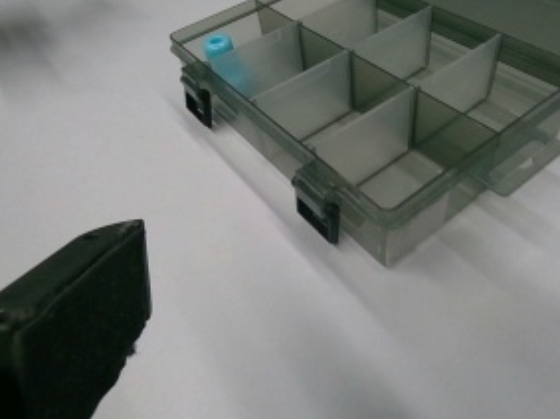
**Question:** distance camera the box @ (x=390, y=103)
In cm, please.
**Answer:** 20 cm

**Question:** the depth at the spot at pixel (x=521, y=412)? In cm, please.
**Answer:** 14 cm

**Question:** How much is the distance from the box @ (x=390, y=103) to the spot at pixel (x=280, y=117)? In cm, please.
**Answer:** 6 cm

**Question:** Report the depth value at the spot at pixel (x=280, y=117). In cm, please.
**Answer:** 23 cm

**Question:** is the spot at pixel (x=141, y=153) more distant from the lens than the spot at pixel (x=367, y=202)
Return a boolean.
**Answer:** true

